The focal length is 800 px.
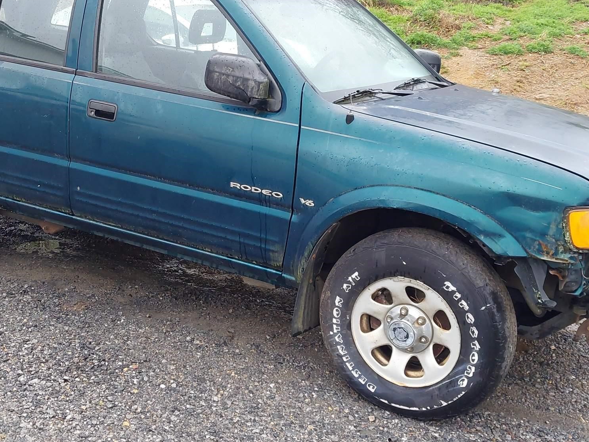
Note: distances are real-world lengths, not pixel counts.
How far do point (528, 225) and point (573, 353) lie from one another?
1.39 metres

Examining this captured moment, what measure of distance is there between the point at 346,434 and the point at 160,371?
0.92 meters

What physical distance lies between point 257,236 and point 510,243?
3.66 ft

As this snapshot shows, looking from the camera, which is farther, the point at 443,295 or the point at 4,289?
the point at 4,289

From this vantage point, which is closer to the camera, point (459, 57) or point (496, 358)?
point (496, 358)

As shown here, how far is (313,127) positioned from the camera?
3408mm

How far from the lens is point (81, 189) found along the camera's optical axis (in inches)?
159

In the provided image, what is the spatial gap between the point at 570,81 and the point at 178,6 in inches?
356

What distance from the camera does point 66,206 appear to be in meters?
4.17

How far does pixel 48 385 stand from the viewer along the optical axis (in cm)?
349

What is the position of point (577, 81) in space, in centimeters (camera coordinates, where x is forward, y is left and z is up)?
(1158, -403, 199)

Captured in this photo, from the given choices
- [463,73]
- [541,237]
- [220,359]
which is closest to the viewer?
[541,237]

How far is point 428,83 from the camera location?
4218 millimetres

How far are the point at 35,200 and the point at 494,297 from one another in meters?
2.47

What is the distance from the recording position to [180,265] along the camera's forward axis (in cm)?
502

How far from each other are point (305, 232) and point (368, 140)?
1.57 ft

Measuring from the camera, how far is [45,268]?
4.80 metres

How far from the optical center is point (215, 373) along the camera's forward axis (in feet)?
12.2

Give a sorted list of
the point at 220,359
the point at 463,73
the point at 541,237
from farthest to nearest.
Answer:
1. the point at 463,73
2. the point at 220,359
3. the point at 541,237

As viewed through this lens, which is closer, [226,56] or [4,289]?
[226,56]

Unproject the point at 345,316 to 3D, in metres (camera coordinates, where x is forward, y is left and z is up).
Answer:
(3.48, -0.22, -0.41)

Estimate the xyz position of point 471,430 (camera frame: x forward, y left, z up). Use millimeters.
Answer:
(3406, -734, -868)

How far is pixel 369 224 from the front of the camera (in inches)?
143
